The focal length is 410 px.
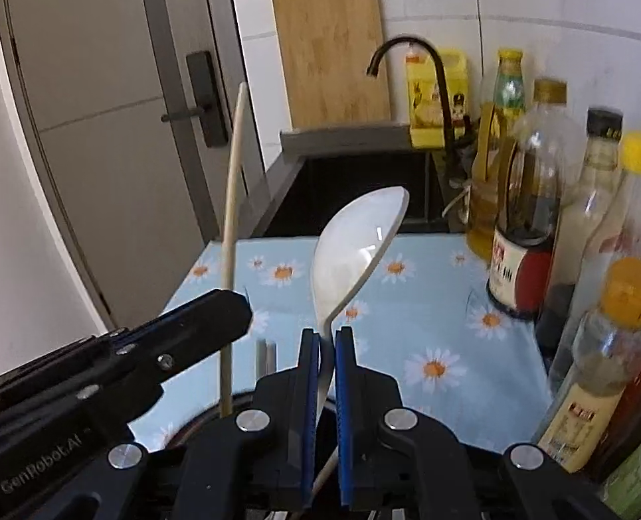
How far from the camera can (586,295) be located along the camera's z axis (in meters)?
0.28

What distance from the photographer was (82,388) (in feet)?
0.31

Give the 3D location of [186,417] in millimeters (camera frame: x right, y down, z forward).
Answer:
(-135, 161, 378)

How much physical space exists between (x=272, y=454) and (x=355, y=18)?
98.0cm

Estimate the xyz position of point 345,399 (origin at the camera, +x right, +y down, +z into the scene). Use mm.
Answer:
(6, 32, 90)

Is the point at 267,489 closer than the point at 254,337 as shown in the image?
Yes

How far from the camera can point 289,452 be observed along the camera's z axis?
0.08 meters

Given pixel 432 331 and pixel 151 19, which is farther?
pixel 151 19

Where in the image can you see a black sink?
(361, 191)

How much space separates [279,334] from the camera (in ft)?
1.54

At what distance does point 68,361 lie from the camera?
139 mm

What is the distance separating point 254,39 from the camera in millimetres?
922

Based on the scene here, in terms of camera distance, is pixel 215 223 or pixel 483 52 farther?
pixel 215 223

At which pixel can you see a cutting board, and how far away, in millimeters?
[331,48], 890 millimeters

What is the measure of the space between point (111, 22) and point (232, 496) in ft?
4.27

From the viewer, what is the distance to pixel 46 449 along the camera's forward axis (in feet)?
0.23

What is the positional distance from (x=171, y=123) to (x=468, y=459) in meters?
1.22

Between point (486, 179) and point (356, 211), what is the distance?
404 millimetres

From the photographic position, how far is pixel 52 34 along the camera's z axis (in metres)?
0.97

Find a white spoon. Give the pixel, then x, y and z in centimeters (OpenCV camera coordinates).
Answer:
(358, 239), at (1.2, -0.6, 12.5)
